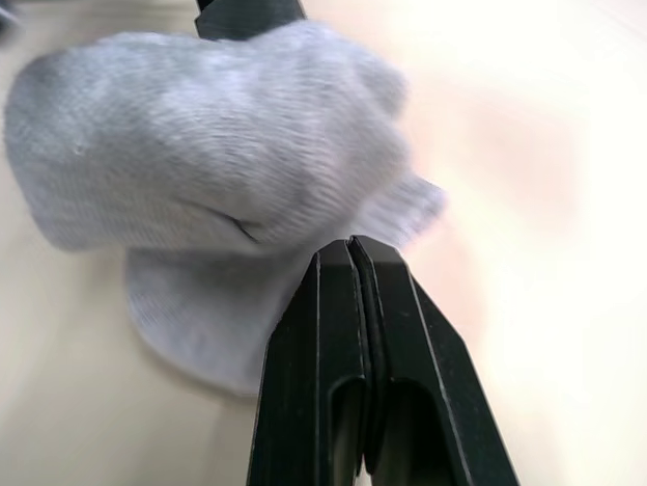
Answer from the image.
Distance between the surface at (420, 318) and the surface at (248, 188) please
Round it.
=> 4 centimetres
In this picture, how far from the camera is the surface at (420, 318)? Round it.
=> 6 centimetres
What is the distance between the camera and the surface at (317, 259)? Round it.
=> 7 centimetres
